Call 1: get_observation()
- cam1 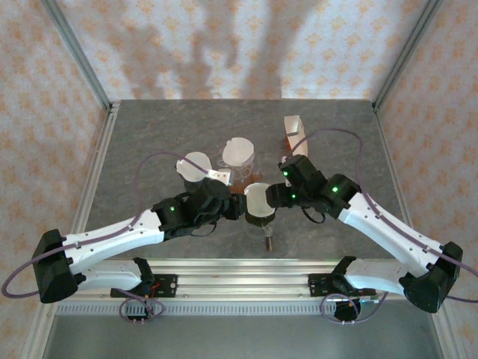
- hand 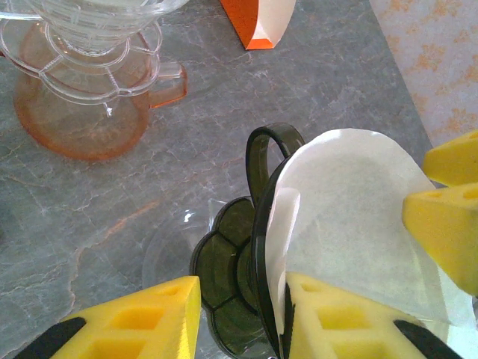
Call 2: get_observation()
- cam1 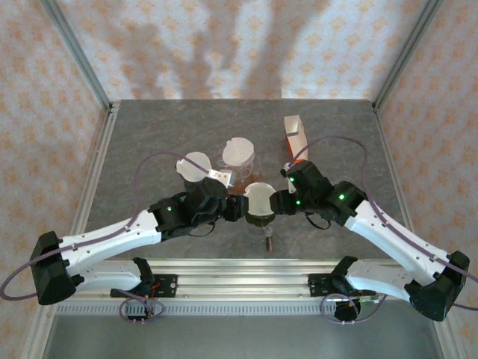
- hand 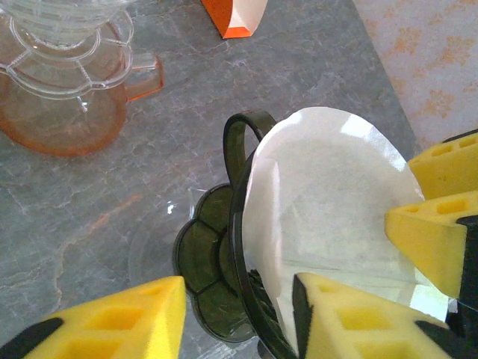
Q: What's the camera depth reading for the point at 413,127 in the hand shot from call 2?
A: 61.5 centimeters
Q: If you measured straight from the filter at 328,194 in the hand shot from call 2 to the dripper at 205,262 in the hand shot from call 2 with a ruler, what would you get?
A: 7.7 centimeters
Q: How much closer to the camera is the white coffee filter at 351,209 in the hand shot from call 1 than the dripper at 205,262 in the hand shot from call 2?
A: 3.0 centimeters
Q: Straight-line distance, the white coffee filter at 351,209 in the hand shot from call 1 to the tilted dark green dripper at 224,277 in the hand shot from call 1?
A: 7.6 centimeters
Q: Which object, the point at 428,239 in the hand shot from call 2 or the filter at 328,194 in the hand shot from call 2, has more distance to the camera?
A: the filter at 328,194 in the hand shot from call 2
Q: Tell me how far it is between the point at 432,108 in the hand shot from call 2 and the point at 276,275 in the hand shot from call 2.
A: 64.0 centimeters
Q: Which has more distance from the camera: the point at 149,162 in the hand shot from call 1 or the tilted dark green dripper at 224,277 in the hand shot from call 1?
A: the point at 149,162 in the hand shot from call 1
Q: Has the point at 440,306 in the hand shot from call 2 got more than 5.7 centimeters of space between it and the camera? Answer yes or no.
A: yes
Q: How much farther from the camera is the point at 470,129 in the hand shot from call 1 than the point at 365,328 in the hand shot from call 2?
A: 47.6 centimeters
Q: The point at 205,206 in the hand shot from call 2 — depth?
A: 17.8 centimeters
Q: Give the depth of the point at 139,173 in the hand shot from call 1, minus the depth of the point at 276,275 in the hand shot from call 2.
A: 17.7 centimeters
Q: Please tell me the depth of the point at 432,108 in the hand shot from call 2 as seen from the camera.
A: 58.1 centimeters
